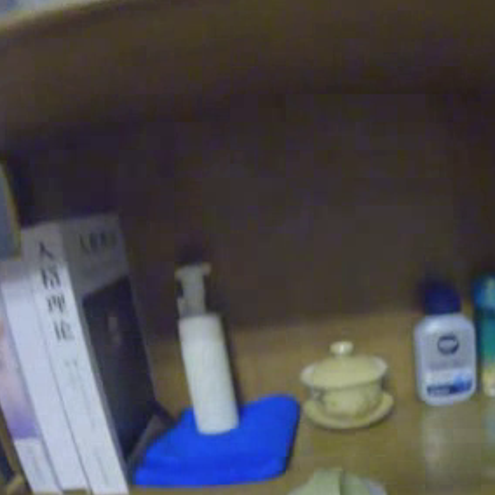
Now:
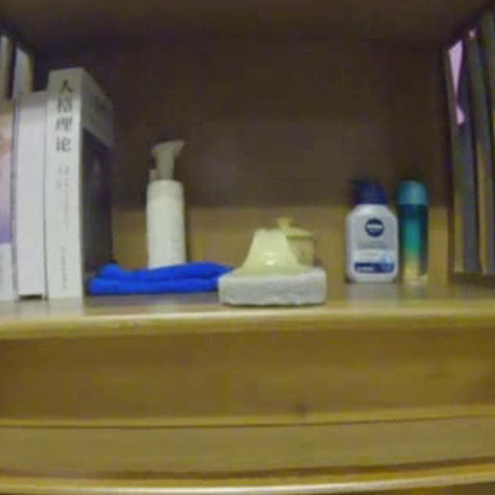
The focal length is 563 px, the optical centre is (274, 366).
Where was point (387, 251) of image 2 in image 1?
[463, 369]
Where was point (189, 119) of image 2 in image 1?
[215, 223]
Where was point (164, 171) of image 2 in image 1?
[195, 301]
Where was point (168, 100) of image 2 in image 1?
[186, 200]
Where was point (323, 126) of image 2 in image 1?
[378, 213]
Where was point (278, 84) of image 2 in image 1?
[314, 162]
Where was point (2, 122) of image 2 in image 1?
out of view
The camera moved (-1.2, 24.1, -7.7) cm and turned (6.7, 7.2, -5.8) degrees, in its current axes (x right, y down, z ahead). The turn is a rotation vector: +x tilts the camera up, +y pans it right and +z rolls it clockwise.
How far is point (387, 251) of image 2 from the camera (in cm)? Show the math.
Match in image 1: (463, 369)
Lens distortion: too large to triangulate
Depth by eye ≈ 63.8 cm
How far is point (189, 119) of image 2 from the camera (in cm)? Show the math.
Match in image 1: (215, 223)
Lens distortion: too large to triangulate
Depth by eye ≈ 63.0 cm
